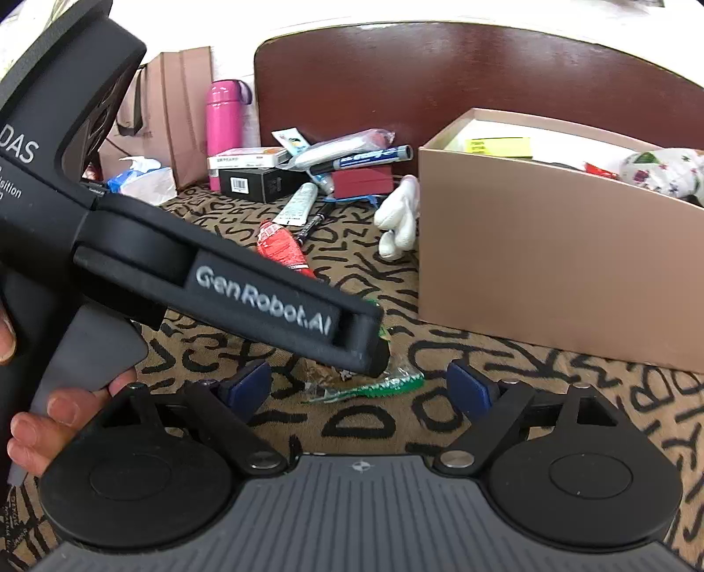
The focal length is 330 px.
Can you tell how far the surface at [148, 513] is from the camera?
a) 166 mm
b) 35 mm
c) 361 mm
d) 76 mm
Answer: b) 35 mm
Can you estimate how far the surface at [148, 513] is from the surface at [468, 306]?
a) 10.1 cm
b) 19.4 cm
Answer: b) 19.4 cm
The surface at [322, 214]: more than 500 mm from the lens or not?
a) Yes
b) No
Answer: b) No
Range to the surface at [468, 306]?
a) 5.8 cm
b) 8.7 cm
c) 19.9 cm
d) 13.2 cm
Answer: c) 19.9 cm
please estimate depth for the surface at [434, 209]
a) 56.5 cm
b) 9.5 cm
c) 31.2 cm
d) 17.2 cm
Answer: d) 17.2 cm
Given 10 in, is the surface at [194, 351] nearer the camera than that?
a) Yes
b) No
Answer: a) Yes
